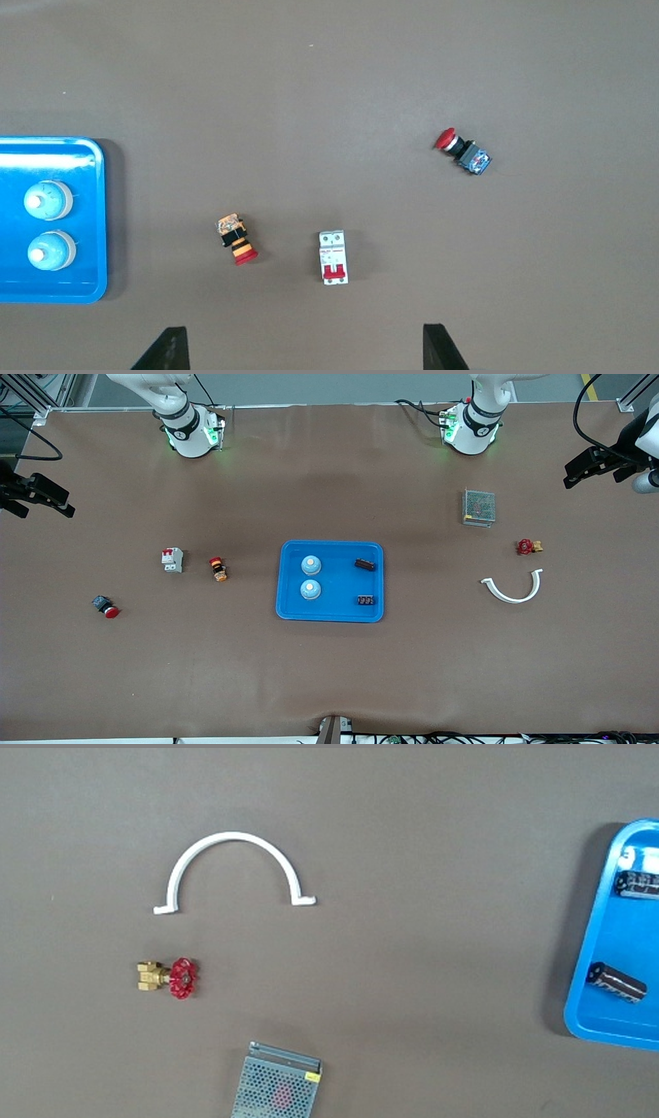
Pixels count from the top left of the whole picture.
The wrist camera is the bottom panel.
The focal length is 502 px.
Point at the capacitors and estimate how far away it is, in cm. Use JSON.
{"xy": [618, 981], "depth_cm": 59.5}
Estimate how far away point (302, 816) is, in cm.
60.7
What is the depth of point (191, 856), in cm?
61.2
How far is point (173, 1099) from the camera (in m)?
0.698
